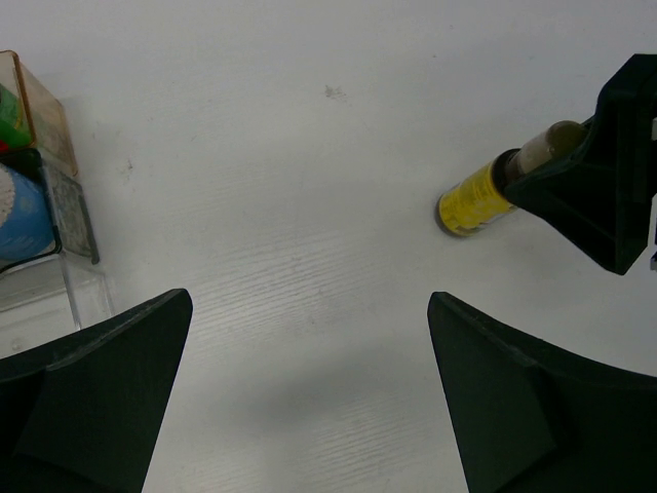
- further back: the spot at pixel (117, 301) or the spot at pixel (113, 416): spot at pixel (117, 301)
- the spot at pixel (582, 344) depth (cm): 33.7
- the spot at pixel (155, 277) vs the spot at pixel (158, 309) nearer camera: spot at pixel (158, 309)
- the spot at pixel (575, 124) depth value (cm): 21.7
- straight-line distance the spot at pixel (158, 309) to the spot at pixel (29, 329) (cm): 26.9
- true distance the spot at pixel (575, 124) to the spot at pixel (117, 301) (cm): 34.2
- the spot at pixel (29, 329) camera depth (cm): 31.5
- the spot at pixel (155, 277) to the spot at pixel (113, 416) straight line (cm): 25.0
